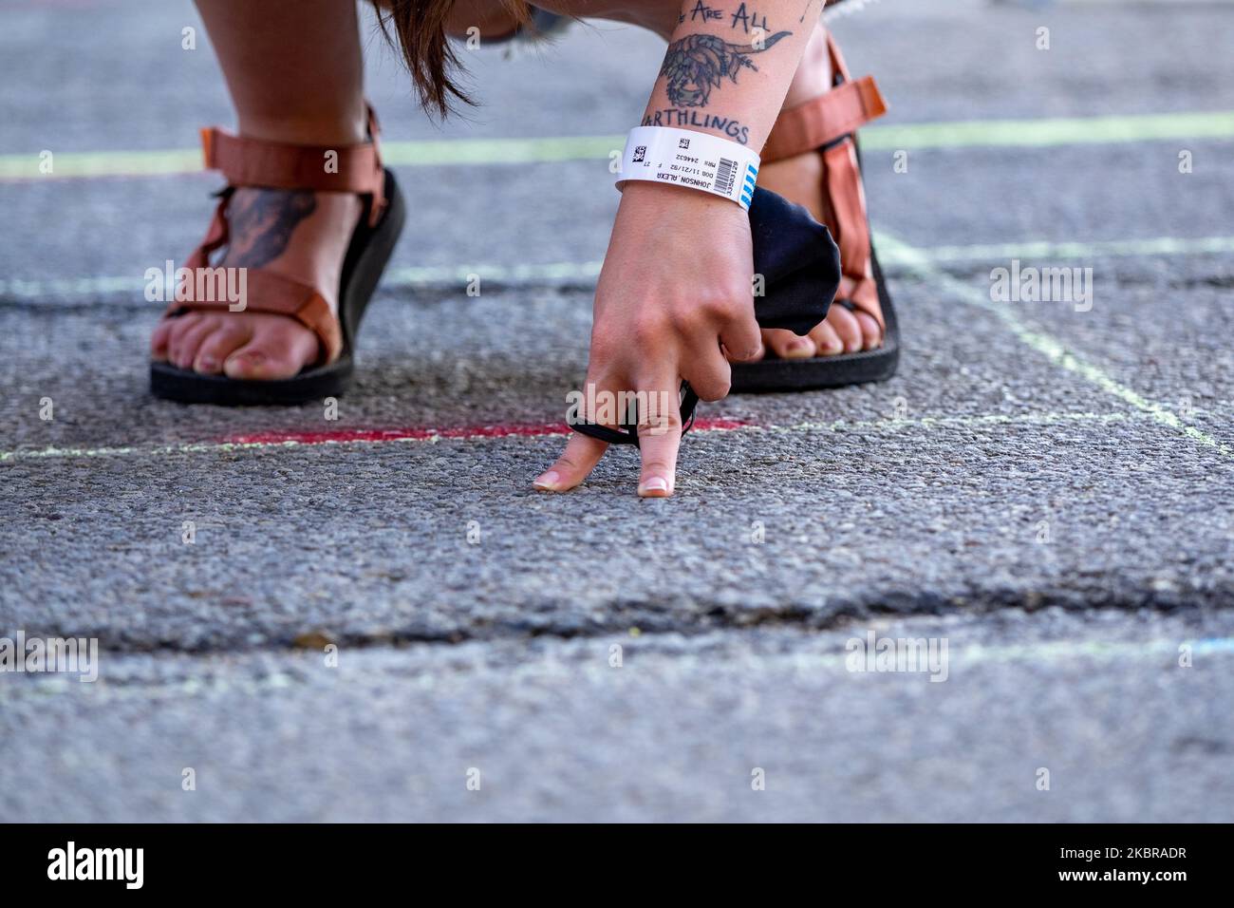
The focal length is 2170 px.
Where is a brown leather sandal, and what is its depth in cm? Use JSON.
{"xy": [846, 229], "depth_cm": 121.6}
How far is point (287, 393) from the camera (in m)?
1.195
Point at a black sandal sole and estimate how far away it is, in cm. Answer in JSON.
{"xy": [350, 315], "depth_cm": 125.6}
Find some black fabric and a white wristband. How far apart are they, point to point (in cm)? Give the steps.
Black fabric: pixel (785, 284), depth ≈ 102.2 cm
White wristband: pixel (690, 162), depth ≈ 99.5 cm
Gap across the image ≈ 7.1 cm
Depth gap = 102.2 − 99.5 = 2.7 cm
Straight-line distance = √(gap across the image² + depth gap²) = √(7.1² + 2.7²) = 7.6 cm
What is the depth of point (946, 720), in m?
0.851
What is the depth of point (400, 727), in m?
0.854
